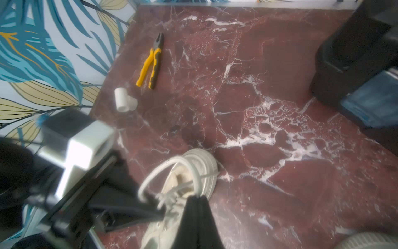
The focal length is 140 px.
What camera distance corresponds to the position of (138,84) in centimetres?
44.6

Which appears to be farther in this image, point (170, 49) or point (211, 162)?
point (170, 49)

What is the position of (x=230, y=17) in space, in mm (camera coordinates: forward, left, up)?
(369, -91, 258)

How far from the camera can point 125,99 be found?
408 millimetres

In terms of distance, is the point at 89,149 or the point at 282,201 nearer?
the point at 89,149

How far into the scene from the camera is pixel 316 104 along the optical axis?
254 millimetres

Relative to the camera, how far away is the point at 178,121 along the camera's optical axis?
37.1 centimetres

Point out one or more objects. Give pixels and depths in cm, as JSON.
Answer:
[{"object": "white pipe fitting", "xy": [124, 98], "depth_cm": 40.7}]

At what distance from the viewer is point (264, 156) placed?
27.2cm

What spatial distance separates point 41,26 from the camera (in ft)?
1.38

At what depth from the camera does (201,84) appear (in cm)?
36.3

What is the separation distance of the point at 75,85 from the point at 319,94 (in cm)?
74.2

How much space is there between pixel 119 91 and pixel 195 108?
23.3 centimetres

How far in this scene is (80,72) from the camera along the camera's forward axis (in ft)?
1.76

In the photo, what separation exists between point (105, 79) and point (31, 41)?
20.1cm

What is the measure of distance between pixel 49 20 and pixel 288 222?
77.9cm

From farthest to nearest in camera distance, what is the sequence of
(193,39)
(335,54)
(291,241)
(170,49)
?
(170,49), (193,39), (291,241), (335,54)

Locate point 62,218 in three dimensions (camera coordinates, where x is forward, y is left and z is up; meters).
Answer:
(0.132, 0.126, -0.085)
